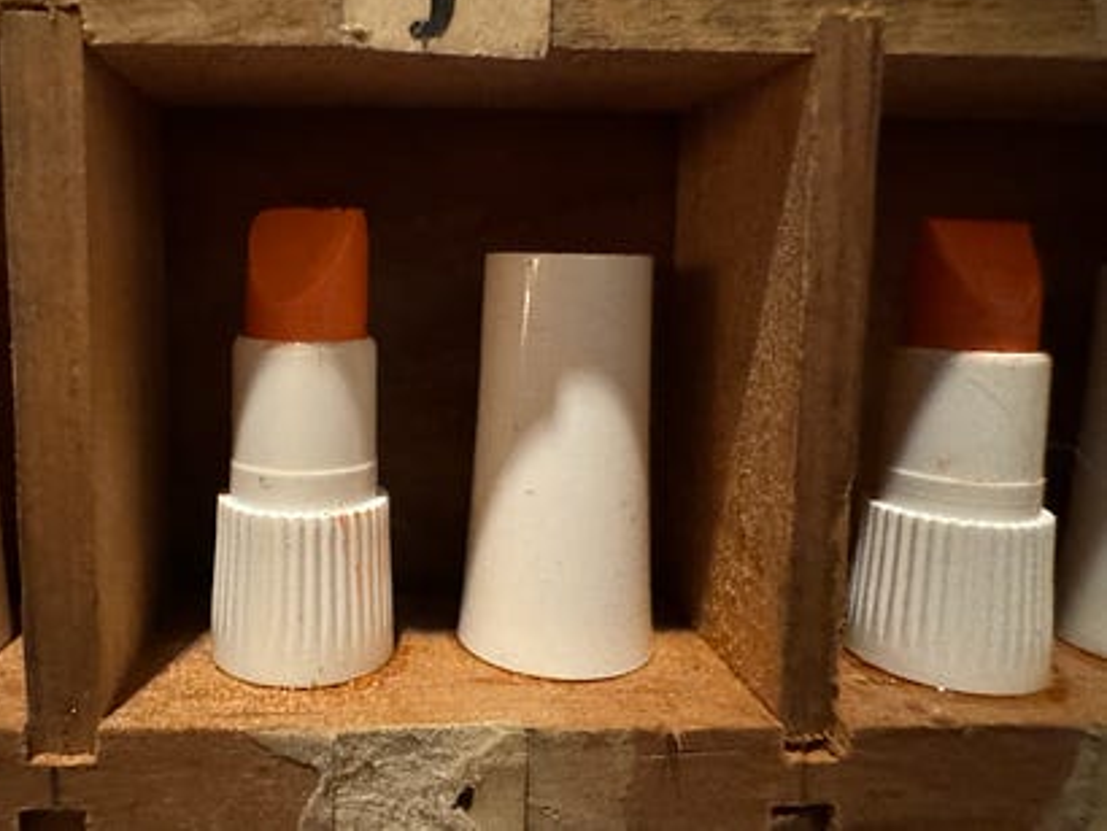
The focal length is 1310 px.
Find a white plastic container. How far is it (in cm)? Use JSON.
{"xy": [562, 465], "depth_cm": 8.8}
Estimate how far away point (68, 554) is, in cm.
7.9
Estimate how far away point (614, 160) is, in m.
0.104
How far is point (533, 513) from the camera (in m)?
0.088
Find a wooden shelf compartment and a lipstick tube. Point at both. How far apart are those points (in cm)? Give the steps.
Wooden shelf compartment: at (417, 327), depth: about 10.4 cm
Lipstick tube: at (306, 468), depth: about 8.6 cm
Offset in the image plane: about 1.2 cm
Depth offset = 10.4 - 8.6 = 1.8 cm
Distance = sqrt(offset in the image plane^2 + depth offset^2) = sqrt(1.2^2 + 1.8^2) = 2.2 cm
